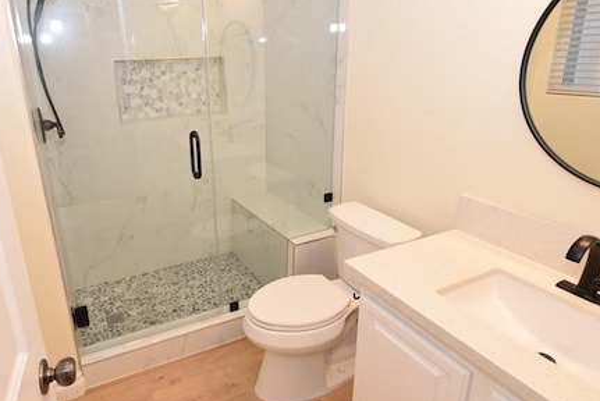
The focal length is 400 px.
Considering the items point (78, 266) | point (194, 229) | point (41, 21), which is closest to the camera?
point (41, 21)

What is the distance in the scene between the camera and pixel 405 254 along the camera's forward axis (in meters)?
1.46

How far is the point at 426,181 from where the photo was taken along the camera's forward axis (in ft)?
5.89

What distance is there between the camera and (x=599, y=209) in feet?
4.27

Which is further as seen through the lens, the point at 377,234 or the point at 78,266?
the point at 78,266

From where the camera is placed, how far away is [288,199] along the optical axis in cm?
267

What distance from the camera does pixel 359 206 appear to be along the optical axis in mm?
2062

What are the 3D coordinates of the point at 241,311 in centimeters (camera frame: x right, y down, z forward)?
(-35, 63, 229)

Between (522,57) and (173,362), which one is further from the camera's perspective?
(173,362)

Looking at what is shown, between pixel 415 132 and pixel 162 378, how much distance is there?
5.43ft

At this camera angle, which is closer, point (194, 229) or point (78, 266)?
point (78, 266)

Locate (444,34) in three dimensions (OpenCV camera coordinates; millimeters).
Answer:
(541, -638, 1586)

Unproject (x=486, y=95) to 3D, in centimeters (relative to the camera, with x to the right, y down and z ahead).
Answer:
(65, -38, 150)

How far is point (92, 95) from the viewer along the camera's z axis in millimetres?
2116

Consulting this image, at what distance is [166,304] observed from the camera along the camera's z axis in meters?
2.34

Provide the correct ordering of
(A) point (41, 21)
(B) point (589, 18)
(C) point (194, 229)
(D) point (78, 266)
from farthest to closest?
(C) point (194, 229) > (D) point (78, 266) > (A) point (41, 21) > (B) point (589, 18)

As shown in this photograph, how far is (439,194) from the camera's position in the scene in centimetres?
175

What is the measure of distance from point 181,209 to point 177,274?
438mm

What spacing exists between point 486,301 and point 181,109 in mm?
1911

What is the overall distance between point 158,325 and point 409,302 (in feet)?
4.82

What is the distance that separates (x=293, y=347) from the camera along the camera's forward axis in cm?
166

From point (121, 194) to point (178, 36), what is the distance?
1.03 metres

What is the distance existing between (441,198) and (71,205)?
6.36ft
